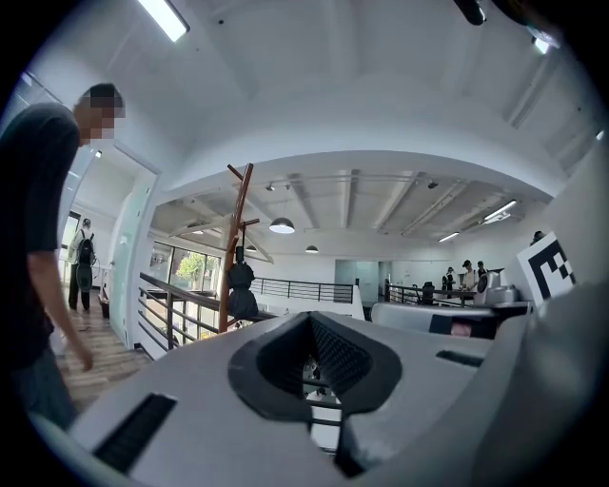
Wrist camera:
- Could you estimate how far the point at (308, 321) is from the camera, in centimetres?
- 9.7 cm
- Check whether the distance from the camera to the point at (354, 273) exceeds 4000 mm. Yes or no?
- yes
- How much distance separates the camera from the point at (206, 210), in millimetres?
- 4253 mm
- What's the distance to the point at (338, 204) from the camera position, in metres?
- 4.343 m
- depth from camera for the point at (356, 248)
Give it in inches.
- 235.1 in
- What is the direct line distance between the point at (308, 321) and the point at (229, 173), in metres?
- 1.589 m
